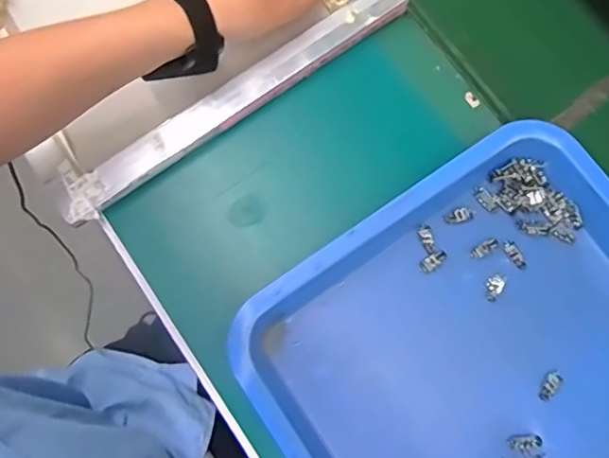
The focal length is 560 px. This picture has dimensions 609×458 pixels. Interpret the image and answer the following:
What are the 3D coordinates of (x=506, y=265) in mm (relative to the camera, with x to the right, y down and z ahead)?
(173, 31, 477)

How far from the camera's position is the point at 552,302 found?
1.532ft

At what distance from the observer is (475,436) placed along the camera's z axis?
44.4 centimetres

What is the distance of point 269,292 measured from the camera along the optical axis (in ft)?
1.459

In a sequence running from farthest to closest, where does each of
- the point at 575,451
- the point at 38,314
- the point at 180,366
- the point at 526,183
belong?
the point at 38,314 → the point at 180,366 → the point at 526,183 → the point at 575,451

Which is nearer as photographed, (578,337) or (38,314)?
(578,337)

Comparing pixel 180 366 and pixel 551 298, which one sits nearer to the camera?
pixel 551 298

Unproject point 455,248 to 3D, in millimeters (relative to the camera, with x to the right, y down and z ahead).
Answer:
(130, 17, 480)

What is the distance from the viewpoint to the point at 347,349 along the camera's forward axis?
0.470m

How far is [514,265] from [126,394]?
1.310ft

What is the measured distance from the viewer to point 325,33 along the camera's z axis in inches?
20.10

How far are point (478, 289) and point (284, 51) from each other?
0.272 metres

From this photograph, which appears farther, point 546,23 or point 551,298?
point 546,23

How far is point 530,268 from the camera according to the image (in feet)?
1.563

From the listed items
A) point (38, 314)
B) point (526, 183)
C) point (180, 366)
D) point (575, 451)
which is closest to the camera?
point (575, 451)

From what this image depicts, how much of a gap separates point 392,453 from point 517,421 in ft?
0.337

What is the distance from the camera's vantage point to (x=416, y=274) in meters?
0.476

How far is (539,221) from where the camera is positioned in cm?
48.6

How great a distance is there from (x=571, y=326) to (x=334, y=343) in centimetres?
19.7

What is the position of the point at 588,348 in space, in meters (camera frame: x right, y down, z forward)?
(0.233, 0.098, 0.458)

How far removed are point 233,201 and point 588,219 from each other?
312 mm

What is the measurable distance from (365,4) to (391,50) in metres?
0.049

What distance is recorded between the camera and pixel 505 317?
18.24 inches
